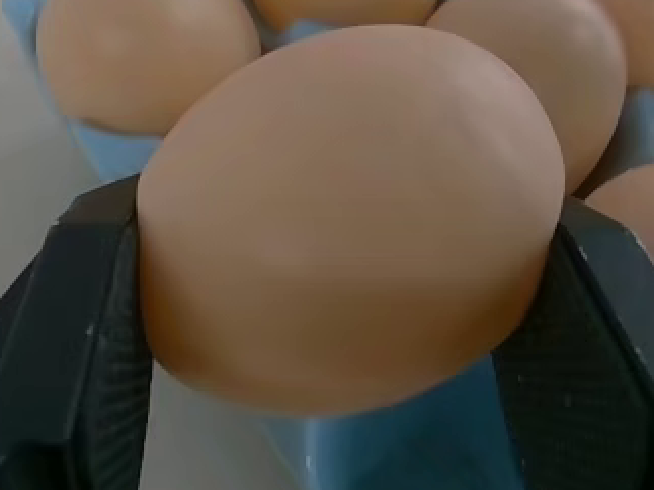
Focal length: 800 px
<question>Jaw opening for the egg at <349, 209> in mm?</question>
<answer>42 millimeters.</answer>
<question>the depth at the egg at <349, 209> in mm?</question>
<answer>75 millimeters.</answer>
